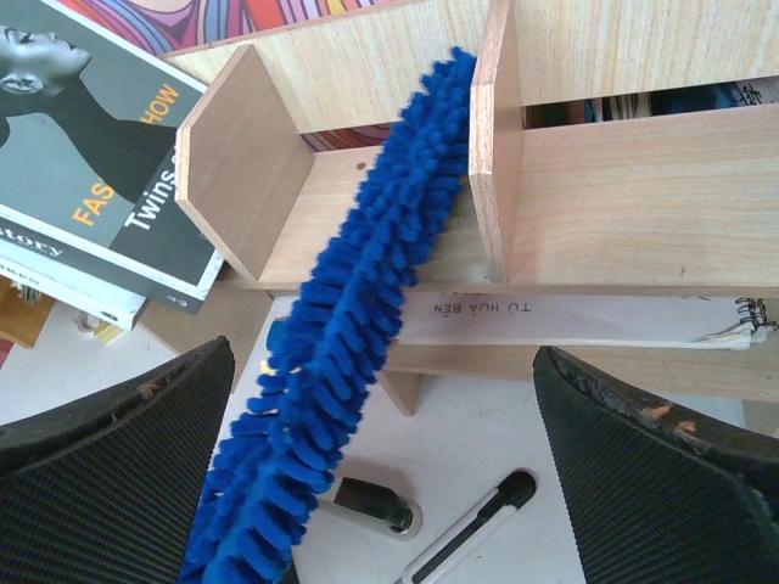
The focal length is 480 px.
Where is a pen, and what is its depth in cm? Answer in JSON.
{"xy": [474, 529], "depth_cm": 43.7}
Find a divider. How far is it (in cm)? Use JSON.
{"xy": [493, 134], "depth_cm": 22.9}
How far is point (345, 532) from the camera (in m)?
0.481
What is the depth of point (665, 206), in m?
0.288
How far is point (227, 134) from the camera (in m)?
0.328
